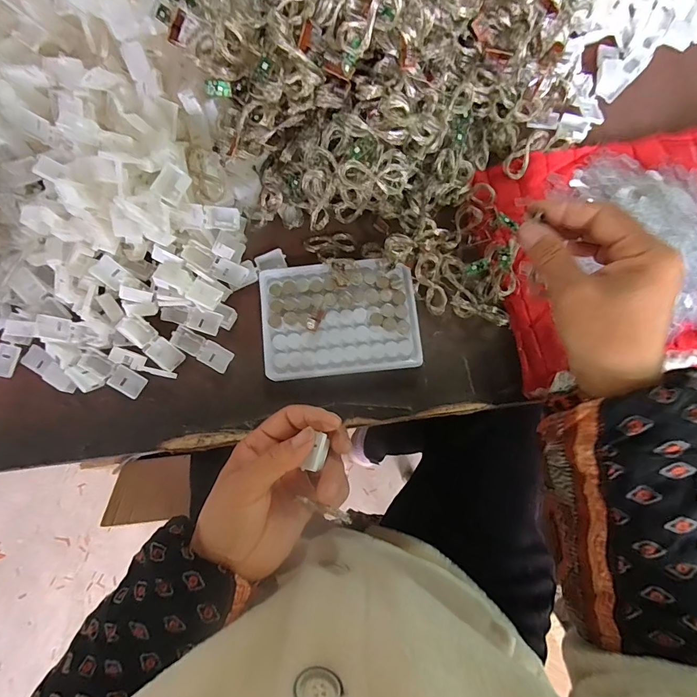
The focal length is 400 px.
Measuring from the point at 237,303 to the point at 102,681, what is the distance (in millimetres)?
280

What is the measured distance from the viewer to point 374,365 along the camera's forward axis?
33.8cm

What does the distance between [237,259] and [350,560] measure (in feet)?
0.88

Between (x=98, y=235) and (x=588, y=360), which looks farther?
(x=98, y=235)

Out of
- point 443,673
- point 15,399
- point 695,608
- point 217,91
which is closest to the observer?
point 443,673

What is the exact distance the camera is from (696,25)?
39.4 centimetres

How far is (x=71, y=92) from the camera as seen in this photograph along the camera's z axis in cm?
33.3

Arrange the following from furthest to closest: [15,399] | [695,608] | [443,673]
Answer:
[15,399] > [695,608] > [443,673]

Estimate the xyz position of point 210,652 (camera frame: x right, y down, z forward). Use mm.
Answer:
(-78, 172, 228)

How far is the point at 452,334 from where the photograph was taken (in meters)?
0.35

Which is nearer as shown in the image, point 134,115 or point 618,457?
point 618,457

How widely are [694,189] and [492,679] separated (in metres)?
0.42

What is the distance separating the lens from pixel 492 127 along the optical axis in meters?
0.35

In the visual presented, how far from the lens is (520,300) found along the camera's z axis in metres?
0.35

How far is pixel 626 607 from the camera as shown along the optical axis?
243 millimetres

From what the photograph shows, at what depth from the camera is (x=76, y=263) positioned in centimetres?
32.7

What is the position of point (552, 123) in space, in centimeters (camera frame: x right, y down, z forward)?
(19.5, -21.5, 38.4)

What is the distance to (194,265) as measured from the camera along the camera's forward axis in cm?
33.8

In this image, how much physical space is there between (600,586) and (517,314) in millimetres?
203

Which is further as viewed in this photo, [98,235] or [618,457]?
[98,235]

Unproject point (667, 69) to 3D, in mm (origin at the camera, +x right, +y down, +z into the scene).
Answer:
(314, -274, 396)

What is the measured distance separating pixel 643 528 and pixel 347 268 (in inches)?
10.43

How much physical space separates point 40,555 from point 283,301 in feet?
3.64
